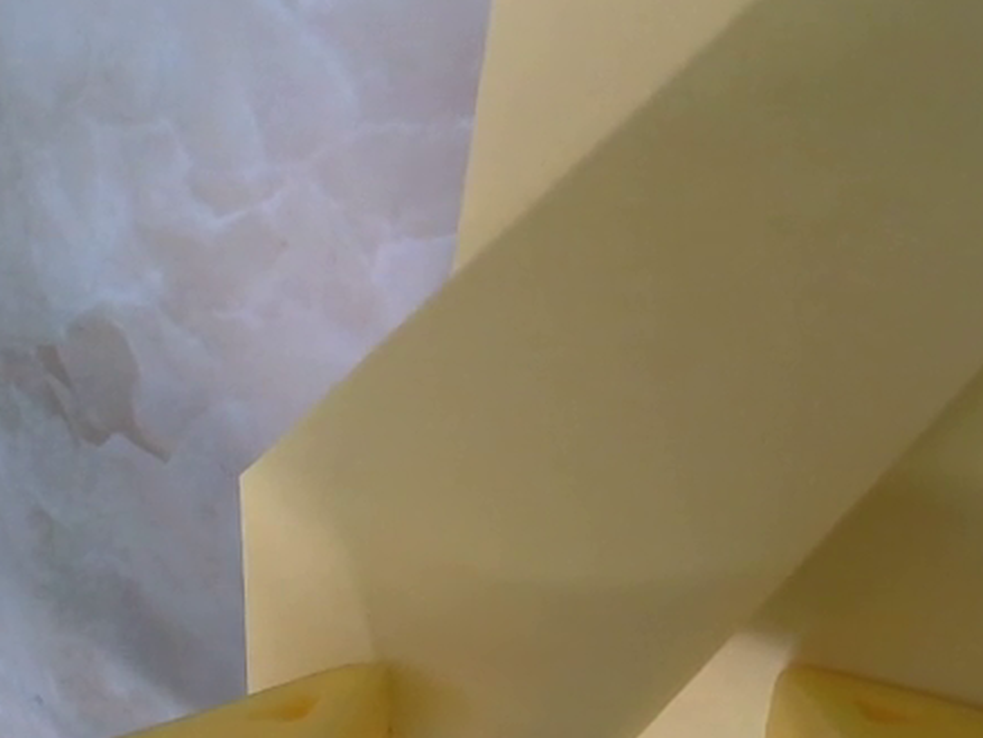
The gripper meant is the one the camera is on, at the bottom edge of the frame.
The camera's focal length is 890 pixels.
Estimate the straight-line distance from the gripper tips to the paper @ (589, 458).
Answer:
Something like 1.2 in.
